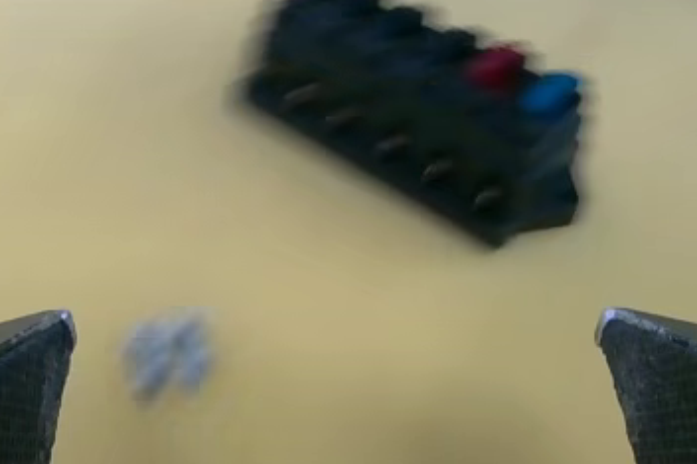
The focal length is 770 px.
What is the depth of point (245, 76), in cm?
24.4
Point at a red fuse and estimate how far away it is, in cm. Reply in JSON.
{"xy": [496, 68], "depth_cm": 19.5}
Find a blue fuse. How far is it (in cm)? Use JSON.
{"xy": [553, 95], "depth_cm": 19.3}
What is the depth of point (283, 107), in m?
0.224
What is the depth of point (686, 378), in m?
0.083
